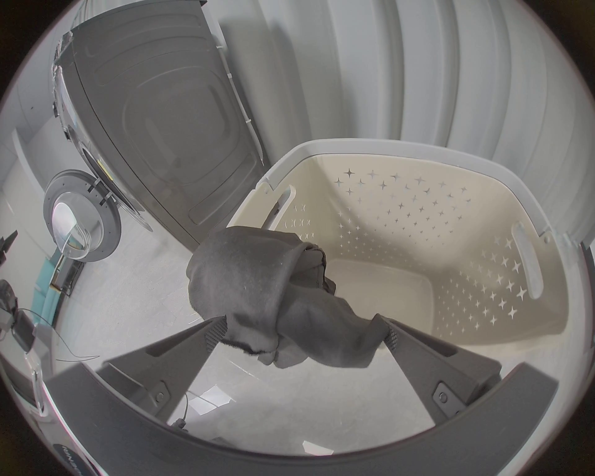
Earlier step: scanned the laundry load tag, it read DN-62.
Prompt: please estimate depth for the basket at <402, 148>
Use centimeters. Digits only.
Response: 20.3

Prompt: depth of pixel <403, 124>
Use centimeters. Digits only.
Response: 41.2

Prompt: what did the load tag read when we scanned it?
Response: The load tag read DN-62.

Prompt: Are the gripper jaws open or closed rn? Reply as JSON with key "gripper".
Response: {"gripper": "open"}

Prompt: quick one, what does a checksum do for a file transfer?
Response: It lets you check that the data arrived without being corrupted.

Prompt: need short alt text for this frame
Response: Dark cloth between gripper jaws near a laundry basket

Prompt: Identify the one closer to the camera: pixel <421, 319> or pixel <181, 315>.
Response: pixel <421, 319>

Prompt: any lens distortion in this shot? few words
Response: Yes, strong fisheye distortion

